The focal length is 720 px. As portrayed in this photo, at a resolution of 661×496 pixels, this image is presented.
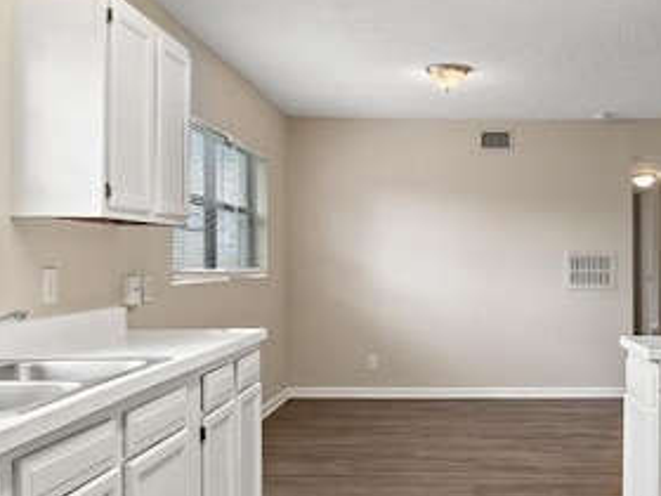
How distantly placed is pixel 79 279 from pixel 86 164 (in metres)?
0.67

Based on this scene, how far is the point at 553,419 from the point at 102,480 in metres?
4.42

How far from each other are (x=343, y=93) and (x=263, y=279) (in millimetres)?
1599

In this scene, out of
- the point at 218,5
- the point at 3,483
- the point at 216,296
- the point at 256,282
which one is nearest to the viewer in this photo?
the point at 3,483

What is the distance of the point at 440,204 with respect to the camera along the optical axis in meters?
6.52

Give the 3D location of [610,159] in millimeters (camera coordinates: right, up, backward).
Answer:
(2569, 813, -6330)

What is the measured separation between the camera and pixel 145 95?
2.86 m

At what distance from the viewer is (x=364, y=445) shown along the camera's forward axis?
192 inches

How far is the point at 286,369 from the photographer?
6.55 meters

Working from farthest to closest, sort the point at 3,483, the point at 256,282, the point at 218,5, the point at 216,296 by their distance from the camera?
the point at 256,282, the point at 216,296, the point at 218,5, the point at 3,483

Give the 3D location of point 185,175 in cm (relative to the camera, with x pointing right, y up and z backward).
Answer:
(-61, 31, -325)

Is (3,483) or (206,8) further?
(206,8)

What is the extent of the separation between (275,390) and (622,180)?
3.62m

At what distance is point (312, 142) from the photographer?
6.70m

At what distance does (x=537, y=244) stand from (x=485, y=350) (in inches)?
42.5

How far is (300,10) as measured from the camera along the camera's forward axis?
3788 millimetres

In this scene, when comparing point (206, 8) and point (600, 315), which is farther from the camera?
point (600, 315)

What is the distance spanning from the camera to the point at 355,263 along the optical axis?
6622 mm

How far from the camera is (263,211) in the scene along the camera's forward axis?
598 centimetres

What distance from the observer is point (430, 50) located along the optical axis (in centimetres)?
440

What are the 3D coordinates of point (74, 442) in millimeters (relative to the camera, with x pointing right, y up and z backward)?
(-561, -437, -1697)

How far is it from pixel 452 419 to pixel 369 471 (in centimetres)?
150

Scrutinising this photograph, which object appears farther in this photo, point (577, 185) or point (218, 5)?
point (577, 185)
